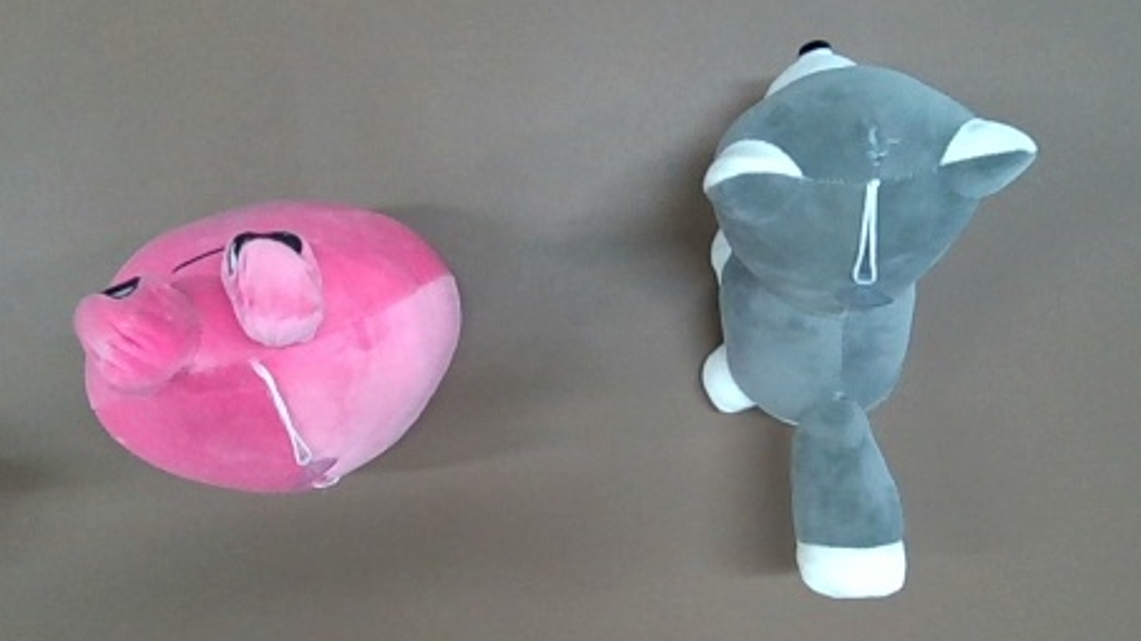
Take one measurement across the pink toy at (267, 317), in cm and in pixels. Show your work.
Real size ≈ 13.9 cm
Opposite edges: (267, 204), (267, 491)
Apparent size = 491 - 204 = 287 px
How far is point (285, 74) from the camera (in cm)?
56.3
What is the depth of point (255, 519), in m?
0.589
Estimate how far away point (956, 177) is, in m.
0.410
